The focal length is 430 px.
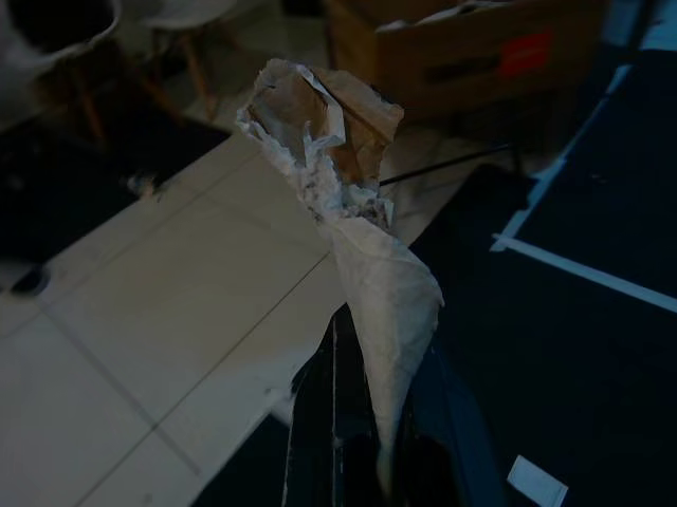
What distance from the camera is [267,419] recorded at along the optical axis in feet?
2.890

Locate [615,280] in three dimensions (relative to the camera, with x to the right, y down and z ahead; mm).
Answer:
(602, 67, 944)

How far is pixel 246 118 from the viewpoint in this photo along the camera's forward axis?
118 mm

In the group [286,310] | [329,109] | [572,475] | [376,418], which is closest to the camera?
[376,418]

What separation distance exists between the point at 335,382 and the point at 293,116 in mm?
77

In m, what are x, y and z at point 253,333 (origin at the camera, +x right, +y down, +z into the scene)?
(-0.202, 0.198, 1.027)

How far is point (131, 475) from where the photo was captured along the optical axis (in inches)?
33.78

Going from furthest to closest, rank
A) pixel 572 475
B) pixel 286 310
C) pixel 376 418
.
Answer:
pixel 286 310, pixel 572 475, pixel 376 418

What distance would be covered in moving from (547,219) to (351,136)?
111.5 cm

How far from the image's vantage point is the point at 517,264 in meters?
1.012

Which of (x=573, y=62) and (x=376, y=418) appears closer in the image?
(x=376, y=418)

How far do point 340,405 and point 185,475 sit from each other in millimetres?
929

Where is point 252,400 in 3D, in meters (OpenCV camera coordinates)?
(-0.183, 0.320, 0.917)

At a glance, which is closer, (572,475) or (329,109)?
(329,109)

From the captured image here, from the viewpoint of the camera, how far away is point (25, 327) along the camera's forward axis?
1159 mm

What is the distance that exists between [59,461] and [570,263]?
3.881ft

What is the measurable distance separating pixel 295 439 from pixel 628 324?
3.291 ft

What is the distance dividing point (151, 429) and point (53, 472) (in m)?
0.203

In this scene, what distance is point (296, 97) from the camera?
0.118 m

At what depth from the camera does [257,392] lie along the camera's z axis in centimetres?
92.7

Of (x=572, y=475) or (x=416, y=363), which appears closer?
(x=416, y=363)

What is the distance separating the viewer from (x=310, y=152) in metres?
0.105

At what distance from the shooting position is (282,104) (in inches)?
4.64
